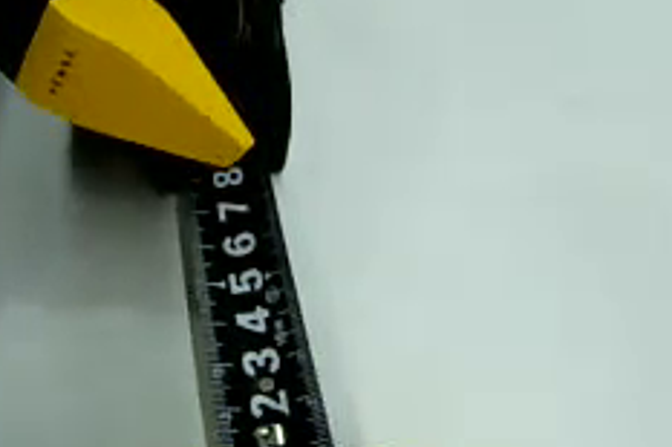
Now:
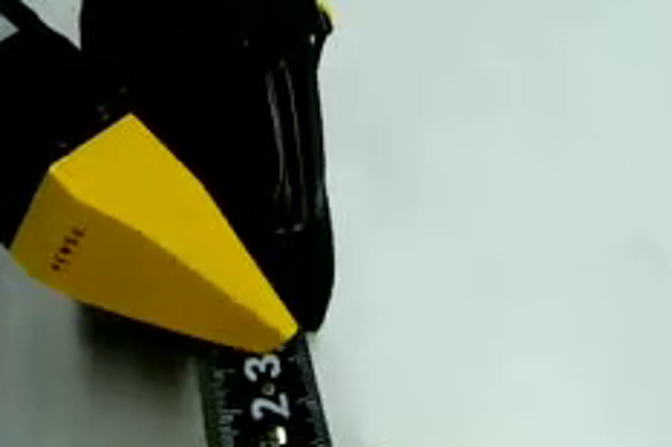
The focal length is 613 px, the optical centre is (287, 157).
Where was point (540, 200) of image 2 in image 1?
[491, 72]
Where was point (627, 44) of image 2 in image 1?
out of view
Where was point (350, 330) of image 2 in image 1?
[313, 179]
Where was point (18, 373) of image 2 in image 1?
[14, 228]
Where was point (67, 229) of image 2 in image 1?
[63, 53]
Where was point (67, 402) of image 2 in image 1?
[58, 250]
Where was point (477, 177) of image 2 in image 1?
[433, 52]
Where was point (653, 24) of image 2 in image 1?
out of view
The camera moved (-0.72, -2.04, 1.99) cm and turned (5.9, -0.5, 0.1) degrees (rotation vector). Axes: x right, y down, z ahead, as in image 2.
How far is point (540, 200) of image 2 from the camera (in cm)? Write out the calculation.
Same point in image 1: (491, 72)
Lens distortion: too large to triangulate
Estimated depth: about 16.8 cm
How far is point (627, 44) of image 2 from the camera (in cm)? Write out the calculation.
Same point in image 1: out of view, so can't triangulate
Estimated depth: about 20.6 cm
